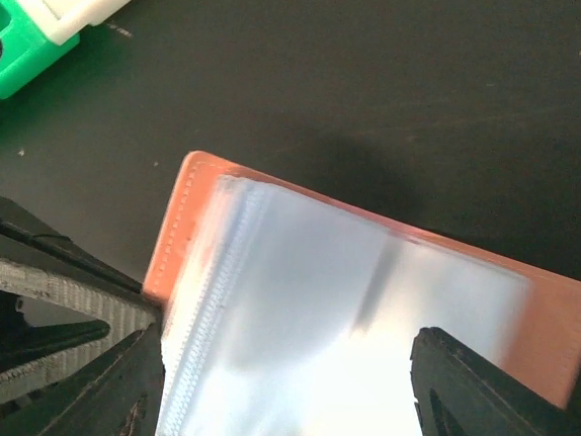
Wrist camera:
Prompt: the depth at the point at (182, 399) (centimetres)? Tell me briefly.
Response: I'd estimate 13.1 cm.

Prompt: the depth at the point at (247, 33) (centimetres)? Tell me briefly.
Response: I'd estimate 21.2 cm.

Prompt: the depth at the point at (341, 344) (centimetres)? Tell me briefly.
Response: I'd estimate 13.7 cm.

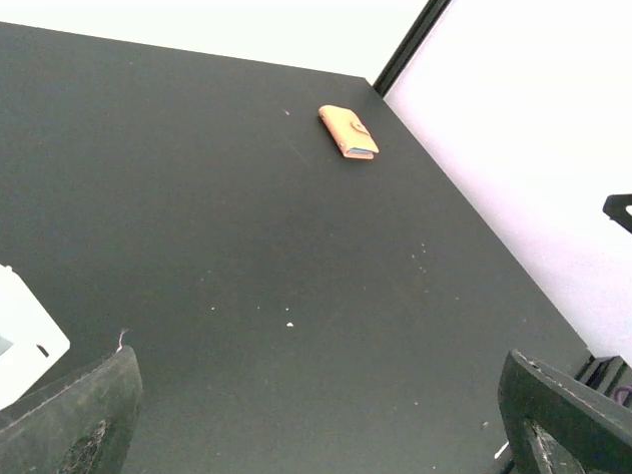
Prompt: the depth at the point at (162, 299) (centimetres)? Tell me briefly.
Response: I'd estimate 35.4 cm.

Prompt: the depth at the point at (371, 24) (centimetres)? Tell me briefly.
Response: I'd estimate 79.8 cm.

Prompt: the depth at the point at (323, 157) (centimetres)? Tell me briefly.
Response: I'd estimate 61.3 cm.

